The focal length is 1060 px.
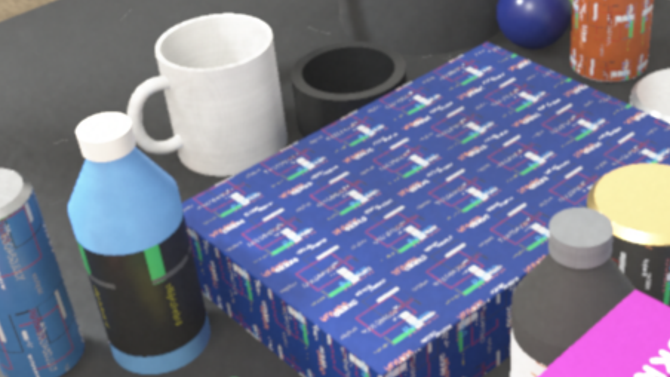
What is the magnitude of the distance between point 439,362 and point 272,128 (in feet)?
0.980

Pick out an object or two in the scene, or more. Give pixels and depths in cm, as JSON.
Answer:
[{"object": "bottle", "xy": [137, 251], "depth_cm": 61.2}]

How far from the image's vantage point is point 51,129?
917mm

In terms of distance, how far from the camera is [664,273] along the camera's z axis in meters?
0.571

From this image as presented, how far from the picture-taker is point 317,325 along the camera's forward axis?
602 mm

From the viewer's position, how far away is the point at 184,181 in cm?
83.6

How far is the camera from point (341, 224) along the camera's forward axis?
67.4 cm

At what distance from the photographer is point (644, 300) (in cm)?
41.7

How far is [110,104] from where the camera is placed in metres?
0.943

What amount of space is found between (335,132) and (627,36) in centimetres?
27.6

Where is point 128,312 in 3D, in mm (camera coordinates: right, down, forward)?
(-123, 74, 638)

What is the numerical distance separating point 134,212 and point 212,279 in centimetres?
11.1

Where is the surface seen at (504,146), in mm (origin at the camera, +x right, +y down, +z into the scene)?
(118, -29, 728)

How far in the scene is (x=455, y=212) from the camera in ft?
2.208
